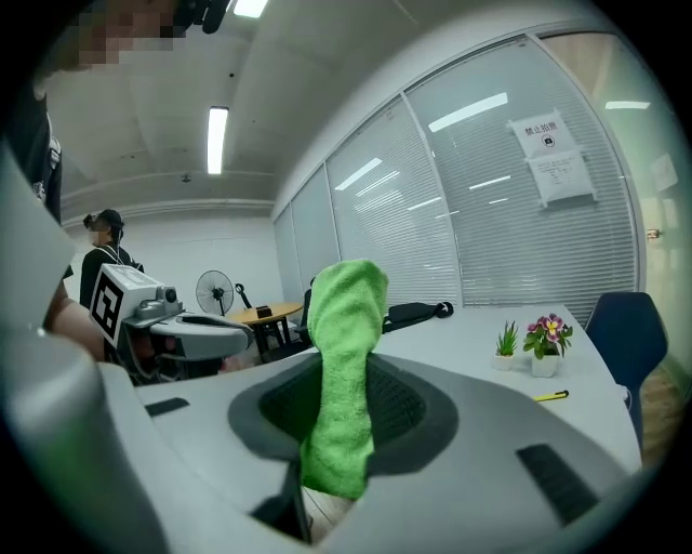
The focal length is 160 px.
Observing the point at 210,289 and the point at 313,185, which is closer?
the point at 313,185

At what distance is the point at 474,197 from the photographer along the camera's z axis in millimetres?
707

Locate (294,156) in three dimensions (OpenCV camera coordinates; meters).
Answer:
(-0.784, -1.858, 2.176)

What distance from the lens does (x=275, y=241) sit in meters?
3.382

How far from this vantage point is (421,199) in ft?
3.119

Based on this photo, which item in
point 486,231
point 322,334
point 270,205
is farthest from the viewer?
point 270,205

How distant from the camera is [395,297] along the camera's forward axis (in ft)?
4.029

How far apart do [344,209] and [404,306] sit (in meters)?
1.098

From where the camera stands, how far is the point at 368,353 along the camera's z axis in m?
0.099

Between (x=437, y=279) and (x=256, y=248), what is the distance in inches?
131.16

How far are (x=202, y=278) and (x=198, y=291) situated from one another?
0.251 meters

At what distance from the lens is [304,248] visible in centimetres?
231.0

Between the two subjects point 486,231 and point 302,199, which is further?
point 302,199

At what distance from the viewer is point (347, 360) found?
0.094 meters

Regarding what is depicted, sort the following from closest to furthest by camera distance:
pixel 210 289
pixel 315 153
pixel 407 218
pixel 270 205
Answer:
pixel 407 218 < pixel 315 153 < pixel 210 289 < pixel 270 205

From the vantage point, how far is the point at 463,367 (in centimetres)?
36.0

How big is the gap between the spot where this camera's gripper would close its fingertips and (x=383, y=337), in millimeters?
666

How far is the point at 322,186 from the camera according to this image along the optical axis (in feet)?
5.740

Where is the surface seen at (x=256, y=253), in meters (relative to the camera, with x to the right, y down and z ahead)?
(-1.836, -0.430, 3.155)

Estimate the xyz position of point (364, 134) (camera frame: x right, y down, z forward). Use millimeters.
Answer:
(182, -1239, 1178)

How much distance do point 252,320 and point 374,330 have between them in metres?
1.644

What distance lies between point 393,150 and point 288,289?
2.840 metres

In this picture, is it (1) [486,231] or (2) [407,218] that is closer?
(1) [486,231]

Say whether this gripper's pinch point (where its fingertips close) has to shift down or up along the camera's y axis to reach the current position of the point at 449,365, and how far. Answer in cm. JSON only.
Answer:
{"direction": "down", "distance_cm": 21.3}

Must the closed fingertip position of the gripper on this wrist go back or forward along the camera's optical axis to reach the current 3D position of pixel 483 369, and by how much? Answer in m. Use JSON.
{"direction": "forward", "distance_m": 0.212}

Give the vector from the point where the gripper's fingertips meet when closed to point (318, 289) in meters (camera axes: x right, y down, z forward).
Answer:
(-0.013, -0.041, 0.016)

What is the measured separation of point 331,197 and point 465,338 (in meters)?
1.679
